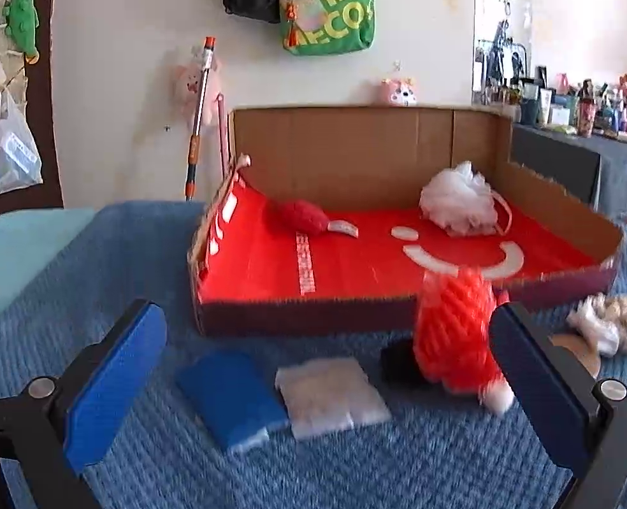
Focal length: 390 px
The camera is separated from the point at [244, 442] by 18.7 cm.
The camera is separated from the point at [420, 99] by 138.2 cm.
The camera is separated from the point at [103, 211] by 49.0 cm.
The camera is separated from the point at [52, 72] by 120.0 cm.
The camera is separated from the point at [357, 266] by 36.5 cm.
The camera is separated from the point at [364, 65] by 131.0 cm.
